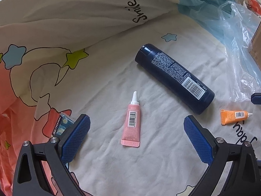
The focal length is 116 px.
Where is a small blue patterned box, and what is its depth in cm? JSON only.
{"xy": [60, 125], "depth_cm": 13.6}
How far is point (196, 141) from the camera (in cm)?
8.0
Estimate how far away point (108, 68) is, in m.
0.20
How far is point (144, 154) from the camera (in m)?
0.13
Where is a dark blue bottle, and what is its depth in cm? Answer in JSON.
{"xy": [174, 77], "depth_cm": 15.2}
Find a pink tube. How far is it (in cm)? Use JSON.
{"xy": [132, 124], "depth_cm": 14.4}
